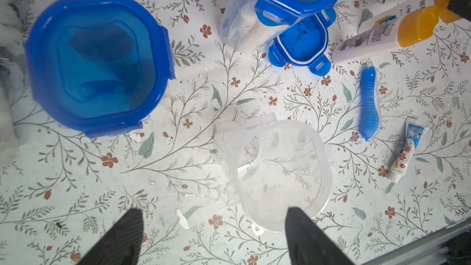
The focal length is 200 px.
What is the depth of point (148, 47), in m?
0.138
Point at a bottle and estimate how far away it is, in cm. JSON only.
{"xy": [408, 30], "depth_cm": 20.8}
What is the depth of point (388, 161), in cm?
32.6
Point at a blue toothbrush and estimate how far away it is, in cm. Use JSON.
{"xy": [370, 103], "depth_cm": 30.7}
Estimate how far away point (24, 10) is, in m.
0.249
